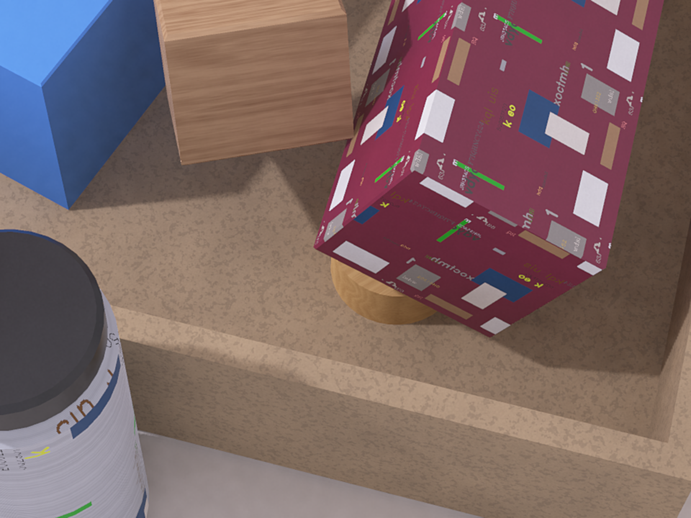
At what distance from the camera does the block near [255, 75] appear (mm)? Reply in plain English.
Around 616 mm.

What's the distance to pixel [314, 268] from the camera position (mm)? Reply in plain English.
Roughly 682 mm from the viewpoint.

What depth does the camera see pixel [38, 334] at (mm)? Reply in plain English.
504 mm, roughly.

